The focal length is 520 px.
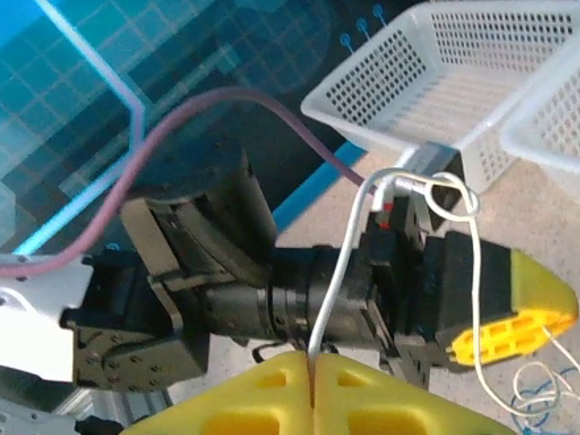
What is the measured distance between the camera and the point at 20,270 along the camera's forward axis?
29.0 centimetres

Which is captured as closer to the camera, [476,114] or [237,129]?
[476,114]

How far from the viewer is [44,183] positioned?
0.661 m

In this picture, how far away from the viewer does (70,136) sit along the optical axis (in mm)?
656

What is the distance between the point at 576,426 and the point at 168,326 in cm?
30.3

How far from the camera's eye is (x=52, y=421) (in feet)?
1.380

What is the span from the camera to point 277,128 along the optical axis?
77.8 centimetres

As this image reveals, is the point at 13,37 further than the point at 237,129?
No

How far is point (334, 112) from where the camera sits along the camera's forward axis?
0.786 metres

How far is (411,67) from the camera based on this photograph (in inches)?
31.90

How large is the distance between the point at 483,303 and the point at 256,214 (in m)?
0.117

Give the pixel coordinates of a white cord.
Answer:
(331, 284)

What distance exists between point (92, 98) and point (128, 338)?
0.456 meters

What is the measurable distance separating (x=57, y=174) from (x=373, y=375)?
2.178 ft

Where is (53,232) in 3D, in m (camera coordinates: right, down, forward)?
(-0.310, 0.019, 0.685)

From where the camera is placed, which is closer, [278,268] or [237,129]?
[278,268]

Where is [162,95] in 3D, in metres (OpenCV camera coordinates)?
(-0.170, -0.164, 0.689)

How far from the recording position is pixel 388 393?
76 millimetres
